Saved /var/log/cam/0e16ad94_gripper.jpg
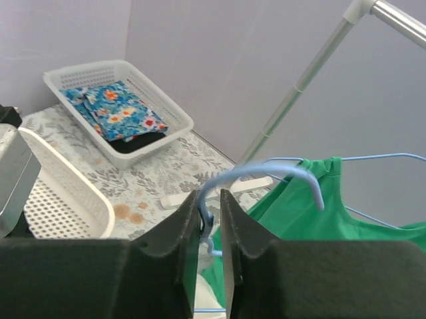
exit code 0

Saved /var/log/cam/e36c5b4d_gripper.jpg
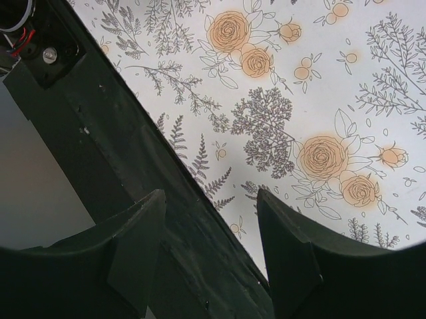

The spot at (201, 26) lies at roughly 25.6 centimeters from the camera.
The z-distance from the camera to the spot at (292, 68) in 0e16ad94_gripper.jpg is 65.0 centimeters.
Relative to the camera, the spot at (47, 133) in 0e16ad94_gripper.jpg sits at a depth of 68.0 centimeters.
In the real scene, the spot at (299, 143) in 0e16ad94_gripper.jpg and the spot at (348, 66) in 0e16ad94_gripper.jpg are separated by 23.2 centimeters, point to point.
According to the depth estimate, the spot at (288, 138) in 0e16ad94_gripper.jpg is 74.7 centimeters from the camera.
